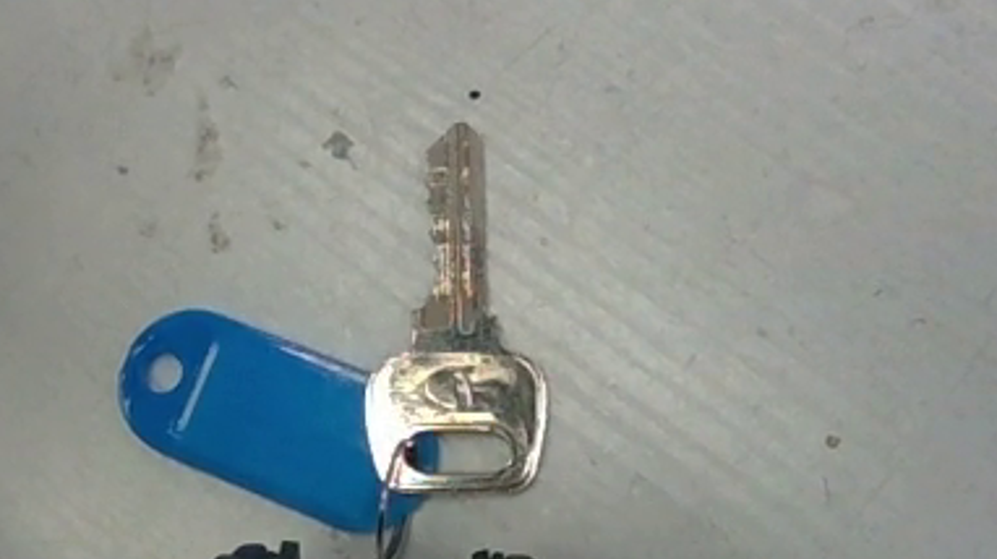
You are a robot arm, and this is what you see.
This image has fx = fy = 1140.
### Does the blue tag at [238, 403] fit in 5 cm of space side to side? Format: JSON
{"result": true}

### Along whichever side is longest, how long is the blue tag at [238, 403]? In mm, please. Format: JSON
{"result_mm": 40}

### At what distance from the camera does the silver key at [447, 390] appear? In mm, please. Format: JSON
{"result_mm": 160}

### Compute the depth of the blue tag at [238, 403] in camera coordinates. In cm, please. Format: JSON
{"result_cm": 16.5}

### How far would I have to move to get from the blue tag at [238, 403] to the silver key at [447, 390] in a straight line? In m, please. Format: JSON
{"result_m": 0.031}

